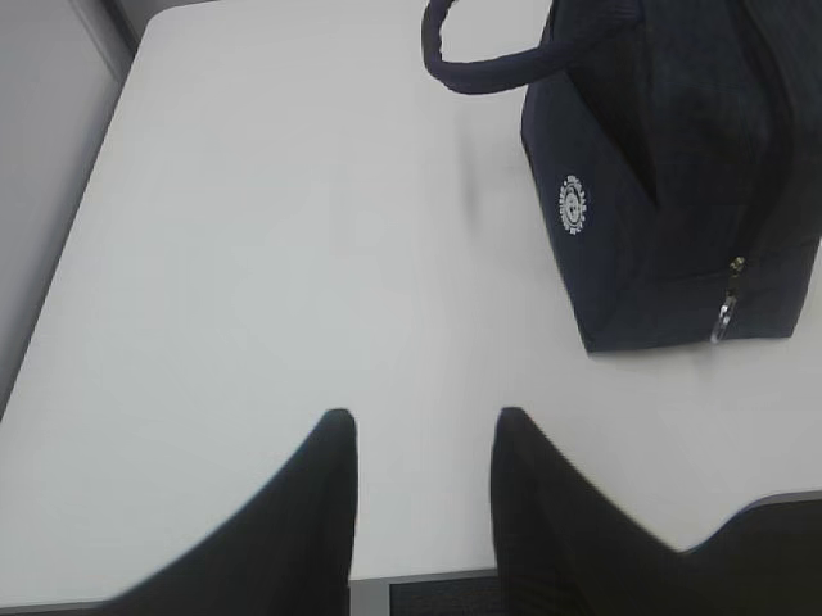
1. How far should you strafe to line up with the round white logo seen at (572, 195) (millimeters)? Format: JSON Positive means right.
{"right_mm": 92}
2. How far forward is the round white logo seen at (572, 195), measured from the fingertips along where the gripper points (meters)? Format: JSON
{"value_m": 0.276}
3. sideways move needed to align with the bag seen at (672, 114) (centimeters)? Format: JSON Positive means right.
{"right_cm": 10.6}
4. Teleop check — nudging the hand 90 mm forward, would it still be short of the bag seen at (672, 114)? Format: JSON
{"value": true}
